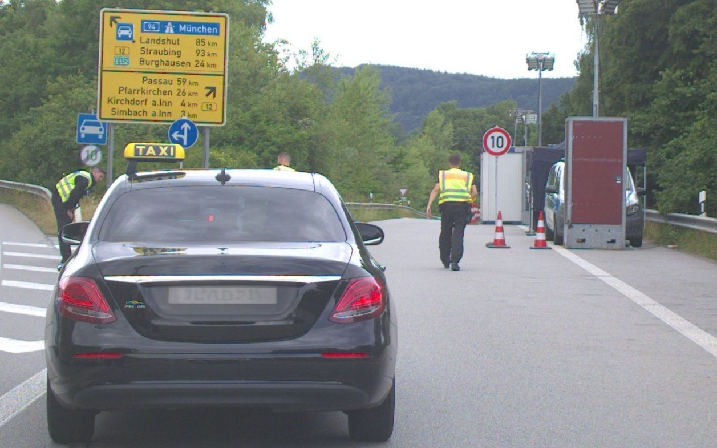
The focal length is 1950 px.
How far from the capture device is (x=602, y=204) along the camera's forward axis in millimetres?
40024

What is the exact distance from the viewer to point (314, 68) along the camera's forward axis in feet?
207

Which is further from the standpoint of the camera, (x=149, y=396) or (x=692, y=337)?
(x=692, y=337)

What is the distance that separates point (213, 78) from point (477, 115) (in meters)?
11.9

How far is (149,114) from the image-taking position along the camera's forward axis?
166 ft

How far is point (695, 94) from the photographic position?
56.1 meters

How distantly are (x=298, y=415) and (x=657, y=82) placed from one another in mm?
50617

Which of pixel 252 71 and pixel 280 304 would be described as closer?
pixel 280 304

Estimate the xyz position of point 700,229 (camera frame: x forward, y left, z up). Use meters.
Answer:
(42.66, -7.48, -0.11)

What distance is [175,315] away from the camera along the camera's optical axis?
932 cm

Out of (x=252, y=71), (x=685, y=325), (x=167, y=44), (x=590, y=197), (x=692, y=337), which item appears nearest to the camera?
(x=692, y=337)

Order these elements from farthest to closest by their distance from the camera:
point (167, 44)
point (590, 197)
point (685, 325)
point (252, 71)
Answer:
point (252, 71)
point (167, 44)
point (590, 197)
point (685, 325)

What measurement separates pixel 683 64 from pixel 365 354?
166 ft

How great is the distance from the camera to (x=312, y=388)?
9.43m

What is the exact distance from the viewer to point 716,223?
39.6 meters

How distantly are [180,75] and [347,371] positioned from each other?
41.6 m

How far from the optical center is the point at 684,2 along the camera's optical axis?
58.0 m

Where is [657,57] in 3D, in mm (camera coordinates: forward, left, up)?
(59305, -9108, 5016)

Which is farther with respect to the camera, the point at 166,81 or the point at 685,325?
the point at 166,81

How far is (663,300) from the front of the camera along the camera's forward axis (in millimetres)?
23066

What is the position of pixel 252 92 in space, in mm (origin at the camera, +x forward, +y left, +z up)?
(60441, 3265, 4052)

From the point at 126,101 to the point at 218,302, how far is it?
41427 mm

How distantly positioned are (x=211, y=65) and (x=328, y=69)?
19.6m
